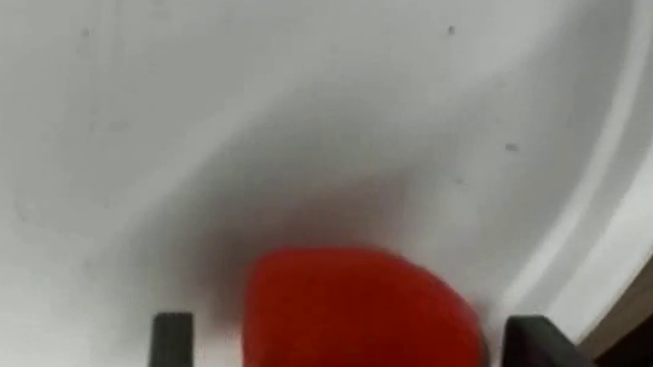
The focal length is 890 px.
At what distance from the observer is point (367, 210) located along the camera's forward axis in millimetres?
185

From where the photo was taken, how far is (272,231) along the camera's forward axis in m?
0.18

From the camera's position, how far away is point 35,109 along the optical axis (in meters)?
0.16

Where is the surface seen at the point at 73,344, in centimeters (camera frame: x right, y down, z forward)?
(-5.3, 3.4, 17.9)

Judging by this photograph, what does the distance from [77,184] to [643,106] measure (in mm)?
105

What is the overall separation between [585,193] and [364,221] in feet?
0.14

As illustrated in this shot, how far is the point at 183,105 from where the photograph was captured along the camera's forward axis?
16.5 cm

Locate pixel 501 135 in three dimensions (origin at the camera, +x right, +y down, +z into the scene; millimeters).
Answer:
(34, -9, 184)

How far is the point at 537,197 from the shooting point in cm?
18.6

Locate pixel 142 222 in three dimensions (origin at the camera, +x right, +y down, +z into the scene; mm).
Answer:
(-36, 8, 172)

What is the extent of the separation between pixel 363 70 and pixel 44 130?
0.200 ft

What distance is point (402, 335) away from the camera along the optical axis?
0.16 meters

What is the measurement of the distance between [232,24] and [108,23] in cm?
2.2

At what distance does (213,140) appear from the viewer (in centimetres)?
16.9

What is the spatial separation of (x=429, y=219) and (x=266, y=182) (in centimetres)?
3.6

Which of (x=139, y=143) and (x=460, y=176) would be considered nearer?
(x=139, y=143)

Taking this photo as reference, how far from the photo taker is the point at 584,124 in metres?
0.18

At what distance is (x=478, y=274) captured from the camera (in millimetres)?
191

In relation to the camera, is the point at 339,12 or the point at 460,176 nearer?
the point at 339,12

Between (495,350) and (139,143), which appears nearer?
(139,143)

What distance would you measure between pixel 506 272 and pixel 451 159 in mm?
26
